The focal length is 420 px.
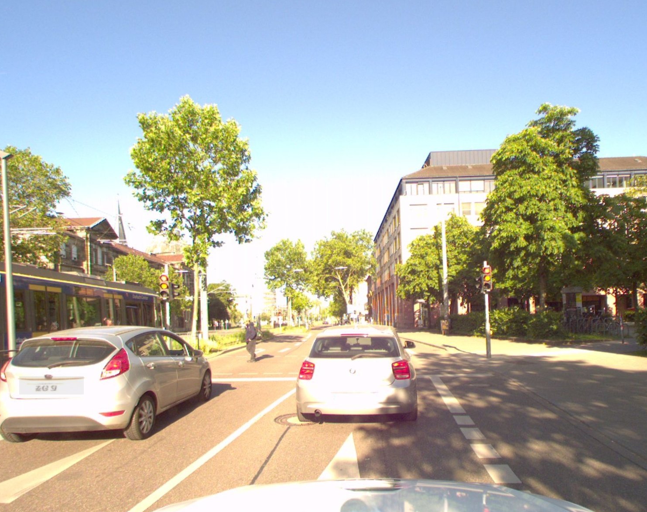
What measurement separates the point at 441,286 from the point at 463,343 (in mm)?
14793

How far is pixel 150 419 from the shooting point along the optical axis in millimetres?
5507

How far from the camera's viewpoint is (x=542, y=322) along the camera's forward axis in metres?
19.0

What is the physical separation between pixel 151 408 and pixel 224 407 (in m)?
1.70

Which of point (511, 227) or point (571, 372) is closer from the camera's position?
point (571, 372)

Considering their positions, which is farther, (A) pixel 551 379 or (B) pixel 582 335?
(B) pixel 582 335

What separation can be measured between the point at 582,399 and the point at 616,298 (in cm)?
5977

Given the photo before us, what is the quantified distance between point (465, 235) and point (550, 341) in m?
19.4

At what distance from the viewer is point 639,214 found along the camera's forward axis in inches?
1141

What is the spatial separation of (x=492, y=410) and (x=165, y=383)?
4.98m

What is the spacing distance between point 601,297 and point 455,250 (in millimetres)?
36266

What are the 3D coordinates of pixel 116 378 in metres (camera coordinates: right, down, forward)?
(-2.47, 1.46, 5.15)

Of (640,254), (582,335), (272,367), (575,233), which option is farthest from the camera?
(640,254)

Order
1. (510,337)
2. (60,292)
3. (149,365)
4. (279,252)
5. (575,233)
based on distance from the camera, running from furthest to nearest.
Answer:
(279,252) → (510,337) → (575,233) → (60,292) → (149,365)

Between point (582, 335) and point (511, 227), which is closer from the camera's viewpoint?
point (582, 335)

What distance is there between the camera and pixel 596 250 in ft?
62.8

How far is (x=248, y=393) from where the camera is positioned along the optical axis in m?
8.51

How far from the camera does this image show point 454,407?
6556 millimetres

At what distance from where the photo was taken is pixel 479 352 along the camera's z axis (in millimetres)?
16550

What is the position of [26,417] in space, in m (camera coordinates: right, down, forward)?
(-3.37, 1.84, 4.94)

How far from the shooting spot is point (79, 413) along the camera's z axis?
493 centimetres

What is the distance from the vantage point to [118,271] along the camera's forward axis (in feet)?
224

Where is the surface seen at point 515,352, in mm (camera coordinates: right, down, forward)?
(7512, 3671, 15560)
